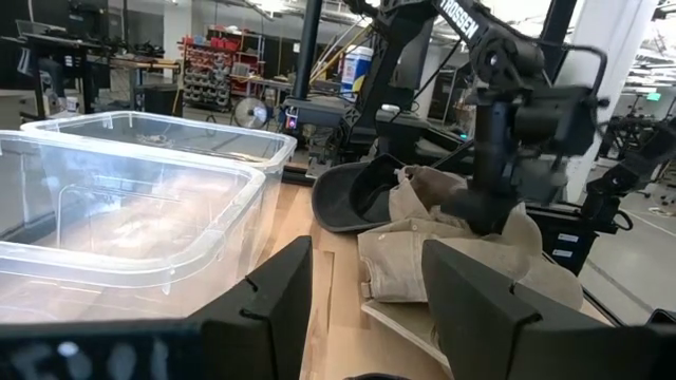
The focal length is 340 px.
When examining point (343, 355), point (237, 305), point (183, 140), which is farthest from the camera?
point (183, 140)

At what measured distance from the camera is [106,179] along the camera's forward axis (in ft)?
1.083

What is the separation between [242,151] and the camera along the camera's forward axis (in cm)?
45.2

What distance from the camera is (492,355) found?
6.9 centimetres

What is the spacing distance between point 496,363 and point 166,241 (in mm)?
358

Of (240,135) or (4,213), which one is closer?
(4,213)

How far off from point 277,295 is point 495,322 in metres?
0.043

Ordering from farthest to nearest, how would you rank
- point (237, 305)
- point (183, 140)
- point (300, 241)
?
point (183, 140) → point (300, 241) → point (237, 305)

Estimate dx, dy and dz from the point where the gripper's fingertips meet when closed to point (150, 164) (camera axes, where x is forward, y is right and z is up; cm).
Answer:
(21.7, -19.3, 4.7)

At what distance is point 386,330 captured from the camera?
341mm

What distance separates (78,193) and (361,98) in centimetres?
49.9

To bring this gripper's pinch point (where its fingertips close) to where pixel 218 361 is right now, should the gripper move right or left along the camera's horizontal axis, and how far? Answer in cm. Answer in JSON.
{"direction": "left", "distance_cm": 2.4}

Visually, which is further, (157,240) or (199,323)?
(157,240)

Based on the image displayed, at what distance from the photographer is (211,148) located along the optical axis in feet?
1.473

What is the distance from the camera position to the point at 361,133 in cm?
72.2

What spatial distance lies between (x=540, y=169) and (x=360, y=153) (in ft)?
1.378

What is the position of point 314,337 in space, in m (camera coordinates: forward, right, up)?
(0.318, -0.025, -0.134)

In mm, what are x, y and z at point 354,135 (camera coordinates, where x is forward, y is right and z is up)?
(720, 28, 121)

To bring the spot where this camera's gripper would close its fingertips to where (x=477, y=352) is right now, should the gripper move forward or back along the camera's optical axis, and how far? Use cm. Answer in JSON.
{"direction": "back", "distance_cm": 3.6}

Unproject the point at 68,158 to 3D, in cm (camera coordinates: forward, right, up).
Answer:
(31.8, -25.7, 3.2)

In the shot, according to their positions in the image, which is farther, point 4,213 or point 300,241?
point 4,213

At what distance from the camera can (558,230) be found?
0.811m

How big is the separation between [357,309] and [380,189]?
260 mm

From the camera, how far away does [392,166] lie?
0.580 m

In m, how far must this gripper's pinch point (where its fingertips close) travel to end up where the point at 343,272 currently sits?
0.330

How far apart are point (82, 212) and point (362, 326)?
310 mm

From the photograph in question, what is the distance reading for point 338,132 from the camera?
752mm
